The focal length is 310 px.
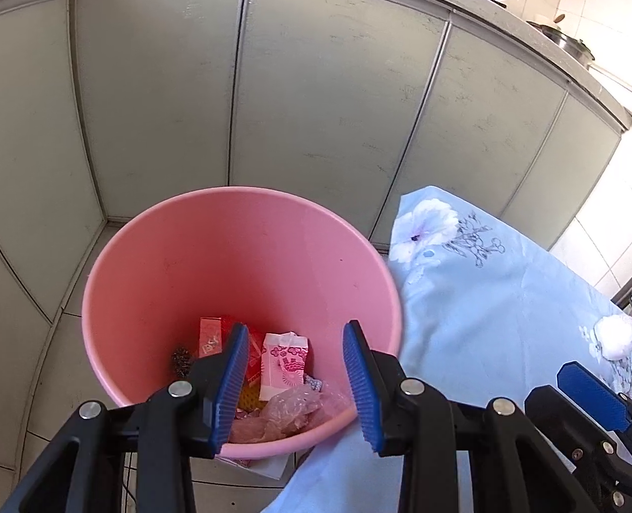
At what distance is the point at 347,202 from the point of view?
30.99 inches

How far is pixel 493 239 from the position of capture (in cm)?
29.9

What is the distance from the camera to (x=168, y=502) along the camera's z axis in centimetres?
4.0

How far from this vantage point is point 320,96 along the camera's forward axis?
0.57 m

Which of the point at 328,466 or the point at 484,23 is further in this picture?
the point at 484,23

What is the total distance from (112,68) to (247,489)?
2.937 feet

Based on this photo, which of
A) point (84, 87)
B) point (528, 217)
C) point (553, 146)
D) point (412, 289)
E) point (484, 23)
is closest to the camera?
point (412, 289)

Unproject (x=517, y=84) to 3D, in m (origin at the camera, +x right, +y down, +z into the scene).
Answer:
(0.482, -0.398, 0.534)

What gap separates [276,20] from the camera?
1.476 ft

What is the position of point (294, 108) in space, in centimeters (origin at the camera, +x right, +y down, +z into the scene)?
(-4.2, -30.6, 59.2)

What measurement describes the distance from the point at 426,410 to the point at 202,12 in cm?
64.6

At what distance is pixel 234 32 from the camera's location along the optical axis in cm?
45.8

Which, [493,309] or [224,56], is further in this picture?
[224,56]

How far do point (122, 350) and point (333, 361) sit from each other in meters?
0.21

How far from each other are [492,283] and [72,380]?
2.564 ft

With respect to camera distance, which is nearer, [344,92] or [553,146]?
[344,92]

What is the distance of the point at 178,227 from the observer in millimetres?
259

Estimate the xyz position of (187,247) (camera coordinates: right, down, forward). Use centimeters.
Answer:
(-12.1, -0.8, 27.7)

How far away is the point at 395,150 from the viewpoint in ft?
2.22

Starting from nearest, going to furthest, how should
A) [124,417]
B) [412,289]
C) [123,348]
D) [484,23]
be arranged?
[124,417] < [123,348] < [412,289] < [484,23]

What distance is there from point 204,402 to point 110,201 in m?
0.86

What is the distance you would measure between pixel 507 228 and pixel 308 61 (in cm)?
46.2

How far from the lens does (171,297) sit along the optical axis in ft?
0.94
